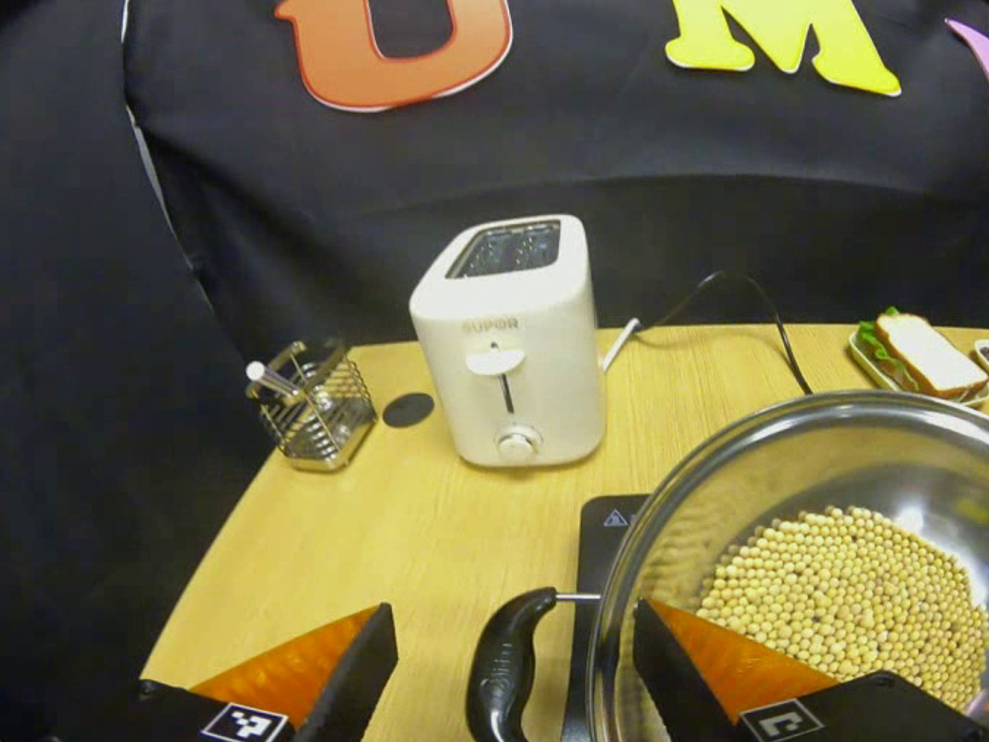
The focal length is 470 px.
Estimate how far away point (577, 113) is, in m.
0.405
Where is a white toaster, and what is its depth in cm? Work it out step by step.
Position in the image: (509, 338)
Edges: (426, 357), (596, 334)
Size in the image = sqrt((596 - 426)^2 + (357 - 334)^2) = 172 px
True size: about 10.8 cm
Depth = focal length * true size / size in the image = 470 * 10.8 / 172 = 29.5 cm
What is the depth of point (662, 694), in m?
0.104
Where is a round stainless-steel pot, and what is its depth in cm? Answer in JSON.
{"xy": [906, 496], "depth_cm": 18.9}
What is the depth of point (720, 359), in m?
0.436
